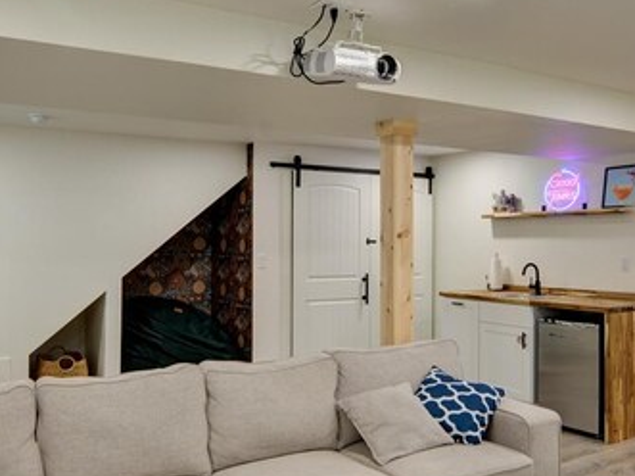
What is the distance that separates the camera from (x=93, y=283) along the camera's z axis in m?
5.33

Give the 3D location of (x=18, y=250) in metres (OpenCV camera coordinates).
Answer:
(-2.34, 0.10, 5.05)

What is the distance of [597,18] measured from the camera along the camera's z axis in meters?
2.73

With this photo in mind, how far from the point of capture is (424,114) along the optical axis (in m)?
3.54

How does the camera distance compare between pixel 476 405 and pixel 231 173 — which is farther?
pixel 231 173

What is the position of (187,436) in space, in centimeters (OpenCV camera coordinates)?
(-52, 79, 251)

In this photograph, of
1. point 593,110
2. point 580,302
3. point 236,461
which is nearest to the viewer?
point 236,461

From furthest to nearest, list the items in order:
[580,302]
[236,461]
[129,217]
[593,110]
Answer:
[129,217] → [580,302] → [593,110] → [236,461]

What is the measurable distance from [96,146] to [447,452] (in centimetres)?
399

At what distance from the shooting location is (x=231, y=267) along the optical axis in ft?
20.2

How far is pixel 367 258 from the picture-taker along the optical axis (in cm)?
642

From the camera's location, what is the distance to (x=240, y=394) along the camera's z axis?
268 centimetres

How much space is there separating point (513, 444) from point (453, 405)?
0.32 metres

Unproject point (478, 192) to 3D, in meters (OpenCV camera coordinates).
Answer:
(1.62, -0.45, 6.38)

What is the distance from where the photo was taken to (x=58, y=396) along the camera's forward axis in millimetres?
2372

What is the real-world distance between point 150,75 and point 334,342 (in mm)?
3955

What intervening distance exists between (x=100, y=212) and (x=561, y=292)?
3.96 m

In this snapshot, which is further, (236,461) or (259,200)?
(259,200)

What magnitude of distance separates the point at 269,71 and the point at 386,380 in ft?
5.00

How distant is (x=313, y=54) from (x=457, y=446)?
1814 mm

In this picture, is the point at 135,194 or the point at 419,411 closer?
the point at 419,411

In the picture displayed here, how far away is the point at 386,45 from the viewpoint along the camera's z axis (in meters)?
3.09

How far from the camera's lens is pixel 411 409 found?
2830 millimetres
